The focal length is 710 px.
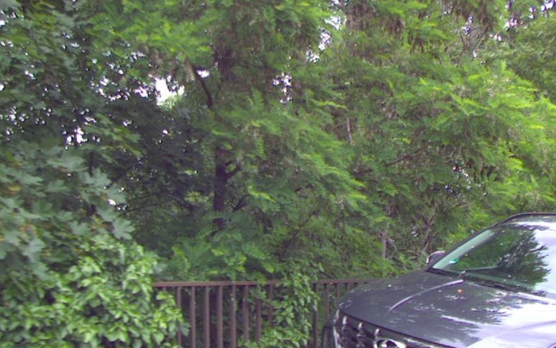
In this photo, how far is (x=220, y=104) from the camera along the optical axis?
657cm

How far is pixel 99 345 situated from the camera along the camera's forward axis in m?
4.54

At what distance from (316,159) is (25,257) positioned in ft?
7.94

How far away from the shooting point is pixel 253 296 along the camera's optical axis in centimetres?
595

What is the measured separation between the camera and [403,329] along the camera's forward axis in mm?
4620

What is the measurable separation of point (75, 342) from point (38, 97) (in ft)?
13.9

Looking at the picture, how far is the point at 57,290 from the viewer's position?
458 centimetres

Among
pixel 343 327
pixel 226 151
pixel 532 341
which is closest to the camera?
pixel 532 341

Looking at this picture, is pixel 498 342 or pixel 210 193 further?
pixel 210 193

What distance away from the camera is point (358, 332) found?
485 cm

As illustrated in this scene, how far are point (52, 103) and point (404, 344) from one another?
528cm

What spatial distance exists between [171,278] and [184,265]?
0.47 meters

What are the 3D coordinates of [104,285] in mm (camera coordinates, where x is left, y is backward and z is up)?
(1226, -4854, -753)

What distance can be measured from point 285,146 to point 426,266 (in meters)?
1.50

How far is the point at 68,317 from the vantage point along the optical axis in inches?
171

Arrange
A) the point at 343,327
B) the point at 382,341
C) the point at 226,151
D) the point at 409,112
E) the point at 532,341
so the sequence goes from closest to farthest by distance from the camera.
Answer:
the point at 532,341
the point at 382,341
the point at 343,327
the point at 226,151
the point at 409,112

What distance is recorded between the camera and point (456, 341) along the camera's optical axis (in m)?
4.30

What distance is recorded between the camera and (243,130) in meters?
5.68

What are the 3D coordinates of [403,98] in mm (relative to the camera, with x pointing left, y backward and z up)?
(-1114, -6780, 641)

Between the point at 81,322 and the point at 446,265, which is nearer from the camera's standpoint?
the point at 81,322

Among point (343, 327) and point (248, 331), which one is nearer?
point (343, 327)

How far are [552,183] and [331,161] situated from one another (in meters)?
6.42

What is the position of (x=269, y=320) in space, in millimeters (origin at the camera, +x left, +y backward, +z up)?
(81, -6147, -1236)
